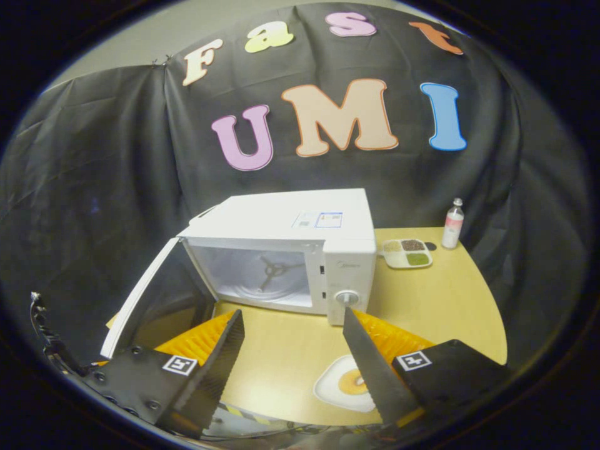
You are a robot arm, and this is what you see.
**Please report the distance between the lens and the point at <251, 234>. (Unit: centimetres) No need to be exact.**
37cm.

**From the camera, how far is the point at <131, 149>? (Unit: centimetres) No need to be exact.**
55cm.

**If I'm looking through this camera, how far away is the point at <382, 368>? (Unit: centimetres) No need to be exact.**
6cm.

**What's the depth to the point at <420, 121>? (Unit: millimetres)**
492mm.

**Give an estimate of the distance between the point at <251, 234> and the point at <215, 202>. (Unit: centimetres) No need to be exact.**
67cm.

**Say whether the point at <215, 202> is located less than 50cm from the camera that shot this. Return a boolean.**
False

